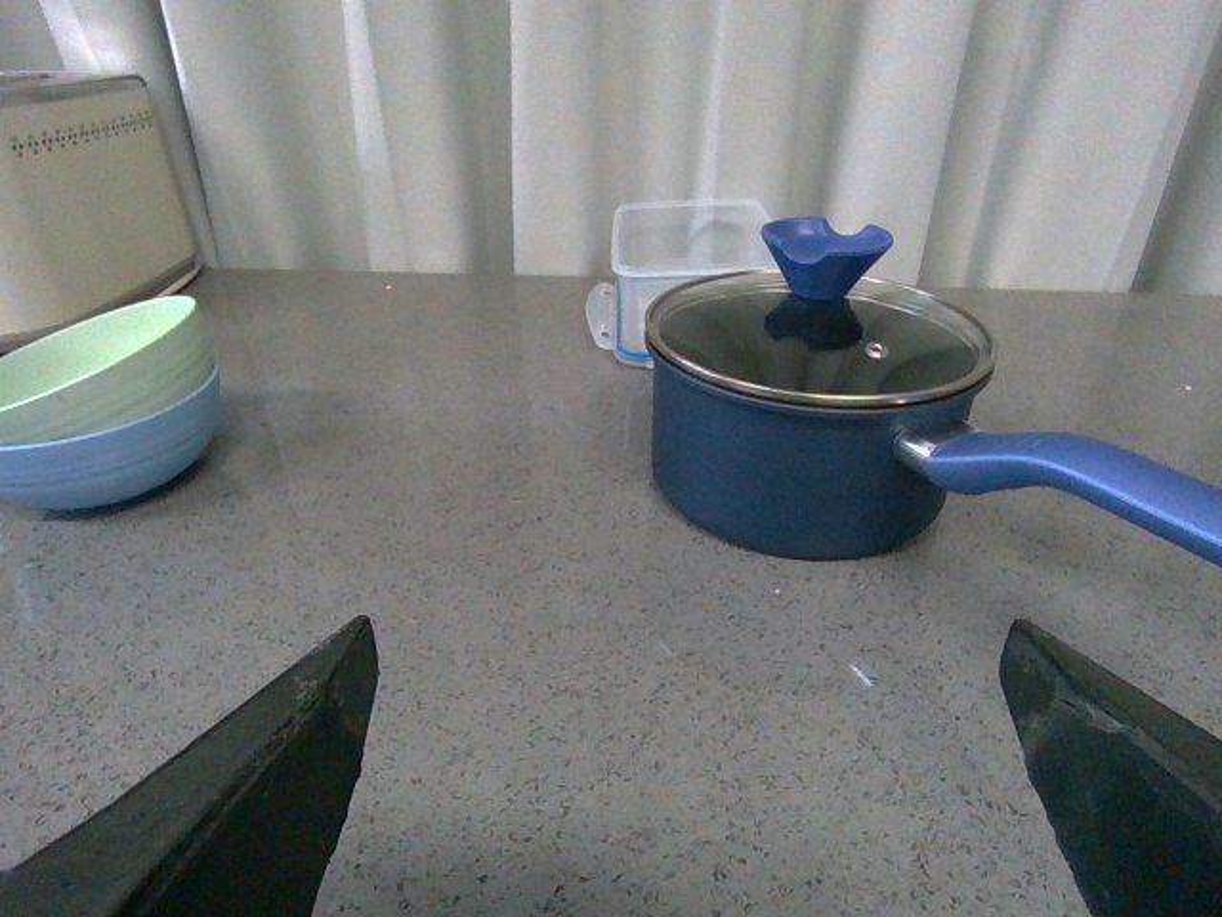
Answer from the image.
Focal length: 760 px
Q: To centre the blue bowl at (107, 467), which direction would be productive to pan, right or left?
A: Left
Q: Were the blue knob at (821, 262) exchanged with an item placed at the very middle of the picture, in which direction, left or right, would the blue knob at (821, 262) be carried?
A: Left
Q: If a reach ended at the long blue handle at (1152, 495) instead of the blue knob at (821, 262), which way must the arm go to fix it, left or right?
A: Left
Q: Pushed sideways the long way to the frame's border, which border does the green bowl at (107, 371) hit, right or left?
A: Right
